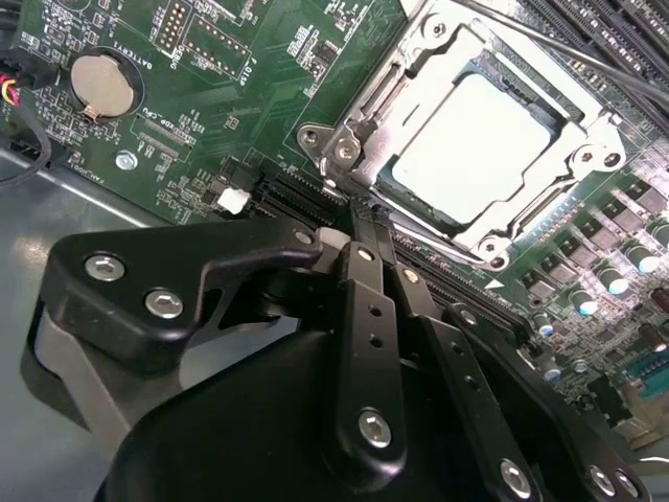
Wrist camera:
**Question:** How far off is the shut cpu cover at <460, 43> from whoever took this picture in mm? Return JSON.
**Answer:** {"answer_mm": 124}

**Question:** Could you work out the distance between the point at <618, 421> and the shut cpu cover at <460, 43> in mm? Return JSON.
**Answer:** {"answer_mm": 189}

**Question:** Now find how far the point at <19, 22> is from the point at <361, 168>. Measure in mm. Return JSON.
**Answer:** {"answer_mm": 118}

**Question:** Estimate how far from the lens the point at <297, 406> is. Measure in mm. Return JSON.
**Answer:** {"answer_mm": 68}

